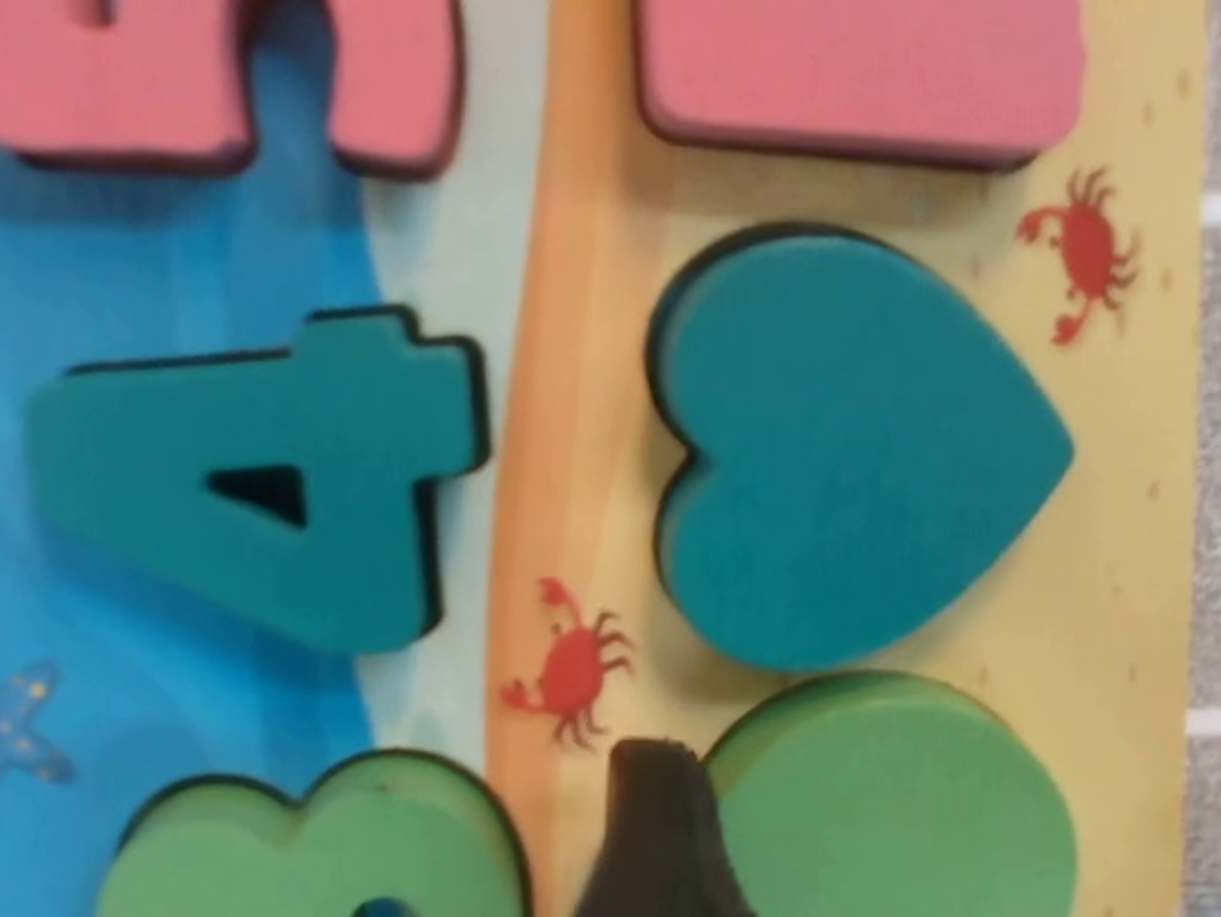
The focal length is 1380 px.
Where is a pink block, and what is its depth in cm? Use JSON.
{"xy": [956, 80], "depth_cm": 10.9}
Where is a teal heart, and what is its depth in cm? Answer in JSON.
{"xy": [874, 443], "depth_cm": 11.5}
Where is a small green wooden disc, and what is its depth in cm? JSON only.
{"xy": [899, 836], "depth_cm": 12.1}
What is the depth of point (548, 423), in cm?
12.1
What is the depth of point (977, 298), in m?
0.119
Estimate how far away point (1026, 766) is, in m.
0.120
